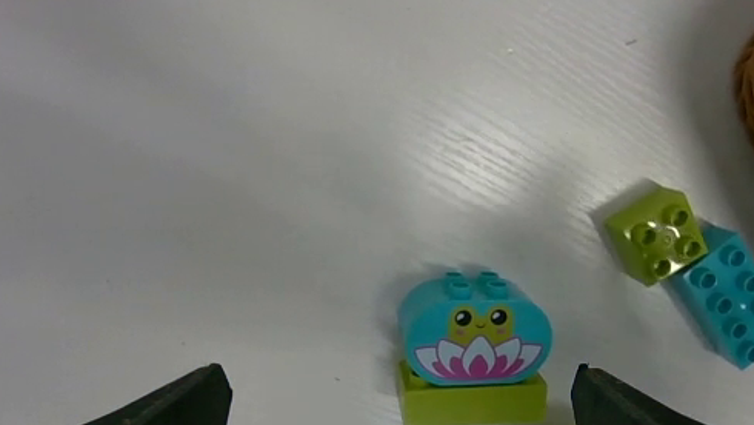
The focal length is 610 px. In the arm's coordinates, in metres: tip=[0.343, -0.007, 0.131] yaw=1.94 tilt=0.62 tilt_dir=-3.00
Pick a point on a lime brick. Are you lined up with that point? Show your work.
Lime brick: at (428, 407)
Spot straight below the gripper: (364, 271)
Gap right in the picture ≈ 0.024 m
Gap up in the picture ≈ -0.054 m
Picture right, in the arm's axes = (cos(yaw), sin(yaw)) = (cos(1.94), sin(1.94)) = (-0.361, 0.933)
Picture up, in the arm's axes = (-sin(yaw), cos(yaw)) = (-0.933, -0.361)
Move = gap right · picture right + gap up · picture up = 0.024 · (-0.361, 0.933) + (-0.054) · (-0.933, -0.361) = (0.042, 0.042) m
Goal = tip + move = (0.343, -0.007) + (0.042, 0.042) = (0.385, 0.035) m
Length of the move = √(0.042² + 0.042²) = 0.059 m
Lined up (within 0.02 m)? 0.059 ≥ 0.02, so no
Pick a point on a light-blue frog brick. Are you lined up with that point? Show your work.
Light-blue frog brick: at (470, 330)
Spot straight below the gripper: (364, 271)
Gap right in the picture ≈ 0.041 m
Gap up in the picture ≈ -0.020 m
Picture right, in the arm's axes = (cos(yaw), sin(yaw)) = (cos(1.94), sin(1.94)) = (-0.361, 0.933)
Picture up, in the arm's axes = (-sin(yaw), cos(yaw)) = (-0.933, -0.361)
Move = gap right · picture right + gap up · picture up = 0.041 · (-0.361, 0.933) + (-0.020) · (-0.933, -0.361) = (0.004, 0.045) m
Goal = tip + move = (0.343, -0.007) + (0.004, 0.045) = (0.347, 0.038) m
Length of the move = √(0.004² + 0.045²) = 0.045 m
Lined up (within 0.02 m)? 0.045 ≥ 0.02, so no
